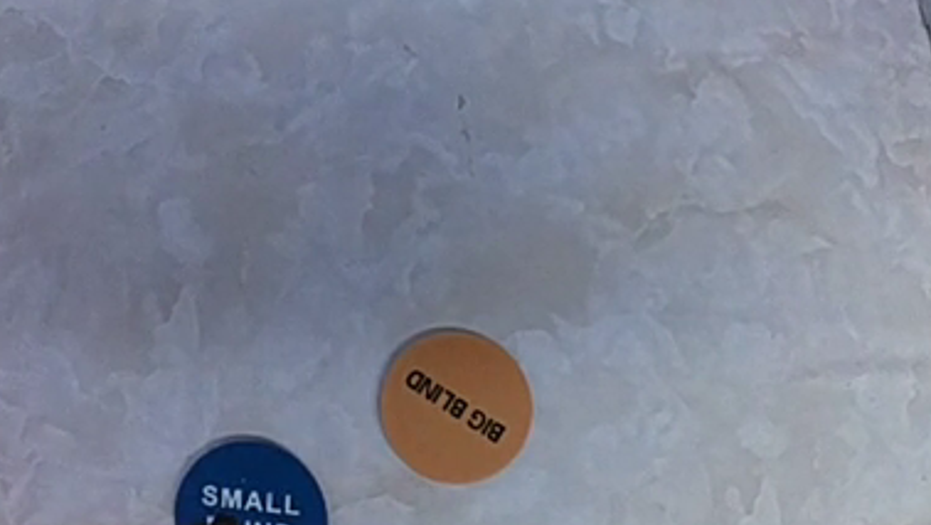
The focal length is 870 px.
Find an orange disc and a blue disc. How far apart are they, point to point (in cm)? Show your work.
Orange disc: at (454, 395), depth ~ 26.8 cm
Blue disc: at (252, 481), depth ~ 24.2 cm
Offset in the image plane ~ 6.6 cm
Depth offset = 26.8 - 24.2 = 2.6 cm
Total distance = sqrt(offset in the image plane**2 + depth offset**2) = sqrt(6.6**2 + 2.6**2) = 7.1 cm
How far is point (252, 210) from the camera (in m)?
0.277
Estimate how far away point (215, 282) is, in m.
0.265
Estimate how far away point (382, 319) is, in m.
0.273
